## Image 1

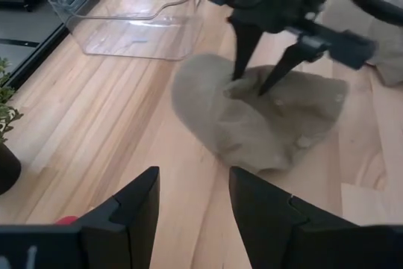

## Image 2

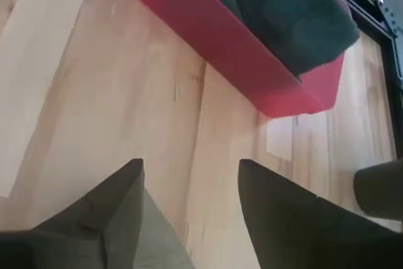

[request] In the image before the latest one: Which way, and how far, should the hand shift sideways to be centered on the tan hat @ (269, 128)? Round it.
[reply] Approximately 4 inches right.
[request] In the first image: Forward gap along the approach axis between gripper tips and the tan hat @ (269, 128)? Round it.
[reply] Roughly 7 inches ahead of the tips.
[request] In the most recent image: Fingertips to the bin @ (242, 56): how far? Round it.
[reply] Distance is 8 inches.
